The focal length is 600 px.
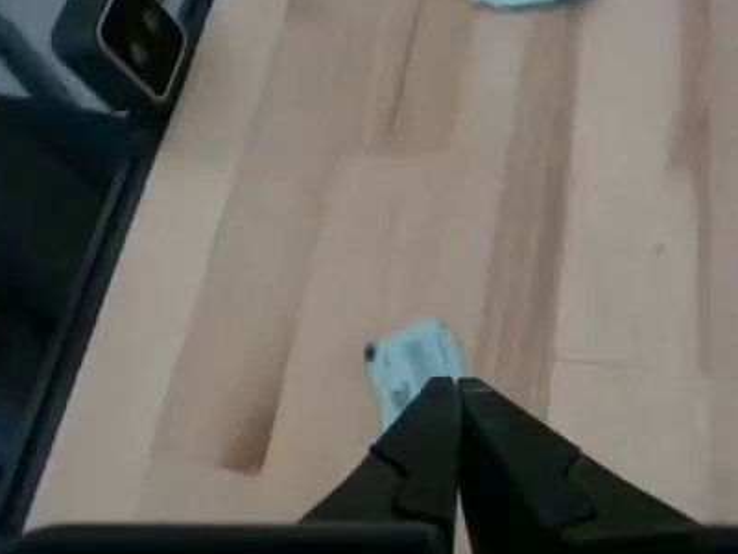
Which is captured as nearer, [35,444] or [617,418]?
[617,418]

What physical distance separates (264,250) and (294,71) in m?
0.089

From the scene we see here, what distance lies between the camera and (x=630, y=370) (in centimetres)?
18.4

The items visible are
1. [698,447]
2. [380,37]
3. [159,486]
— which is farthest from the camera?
[380,37]

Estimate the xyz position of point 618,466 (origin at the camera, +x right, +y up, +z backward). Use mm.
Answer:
(75, -57, -174)

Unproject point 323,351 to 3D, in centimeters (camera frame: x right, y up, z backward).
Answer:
(-1.6, -2.7, -21.6)

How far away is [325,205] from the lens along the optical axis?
24.0cm

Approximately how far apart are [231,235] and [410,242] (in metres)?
0.076

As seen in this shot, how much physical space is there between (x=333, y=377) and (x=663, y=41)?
7.01 inches

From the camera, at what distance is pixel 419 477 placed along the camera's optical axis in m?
0.067

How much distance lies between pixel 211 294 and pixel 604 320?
14.7 cm

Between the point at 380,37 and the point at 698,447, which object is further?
the point at 380,37

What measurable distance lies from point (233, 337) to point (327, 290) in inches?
1.58

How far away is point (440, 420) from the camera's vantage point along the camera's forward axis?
0.085 meters

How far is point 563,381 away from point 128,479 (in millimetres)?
158

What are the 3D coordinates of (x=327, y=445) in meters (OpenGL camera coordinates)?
(-0.014, -0.057, -0.202)

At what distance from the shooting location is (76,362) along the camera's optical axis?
24.4 cm

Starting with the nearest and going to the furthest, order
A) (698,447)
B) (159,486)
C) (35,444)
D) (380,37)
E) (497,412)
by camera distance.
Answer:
(497,412)
(698,447)
(159,486)
(35,444)
(380,37)

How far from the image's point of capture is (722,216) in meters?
0.194

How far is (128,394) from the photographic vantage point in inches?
9.14

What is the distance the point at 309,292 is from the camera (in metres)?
0.227

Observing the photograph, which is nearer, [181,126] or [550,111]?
[550,111]

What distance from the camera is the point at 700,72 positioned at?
0.713ft
